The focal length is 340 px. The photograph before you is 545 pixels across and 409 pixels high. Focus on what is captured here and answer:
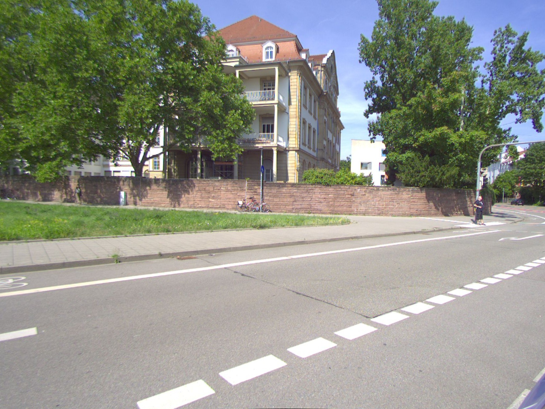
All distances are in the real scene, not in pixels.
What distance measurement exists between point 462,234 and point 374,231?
4301mm

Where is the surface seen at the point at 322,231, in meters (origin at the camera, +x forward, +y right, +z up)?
(13.82, 2.06, -1.07)

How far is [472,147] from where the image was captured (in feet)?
93.6

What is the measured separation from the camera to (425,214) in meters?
26.9

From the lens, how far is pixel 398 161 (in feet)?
92.7

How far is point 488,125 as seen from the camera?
27.3 m

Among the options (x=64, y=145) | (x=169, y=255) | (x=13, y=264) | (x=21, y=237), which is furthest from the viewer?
(x=64, y=145)

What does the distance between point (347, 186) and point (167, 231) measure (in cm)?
1638

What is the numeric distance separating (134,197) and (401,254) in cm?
2440

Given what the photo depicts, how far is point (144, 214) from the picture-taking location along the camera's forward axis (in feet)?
62.6

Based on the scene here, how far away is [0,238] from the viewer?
9.16 meters

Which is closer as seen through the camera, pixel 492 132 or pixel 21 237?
pixel 21 237

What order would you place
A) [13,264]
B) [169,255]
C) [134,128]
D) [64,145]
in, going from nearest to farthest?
1. [13,264]
2. [169,255]
3. [134,128]
4. [64,145]

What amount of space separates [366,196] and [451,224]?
7.12m

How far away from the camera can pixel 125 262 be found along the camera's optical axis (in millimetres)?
7919

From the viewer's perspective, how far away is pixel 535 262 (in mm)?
8072

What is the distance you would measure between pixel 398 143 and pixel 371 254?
22.9 metres

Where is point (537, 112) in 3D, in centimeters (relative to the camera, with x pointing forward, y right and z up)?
(2475, 2023, 673)

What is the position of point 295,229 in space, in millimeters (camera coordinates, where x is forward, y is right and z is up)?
(14164, 982, -997)

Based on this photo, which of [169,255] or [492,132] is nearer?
[169,255]

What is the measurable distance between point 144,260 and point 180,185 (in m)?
19.4

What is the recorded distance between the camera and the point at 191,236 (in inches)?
444

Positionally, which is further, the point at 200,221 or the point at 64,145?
the point at 64,145
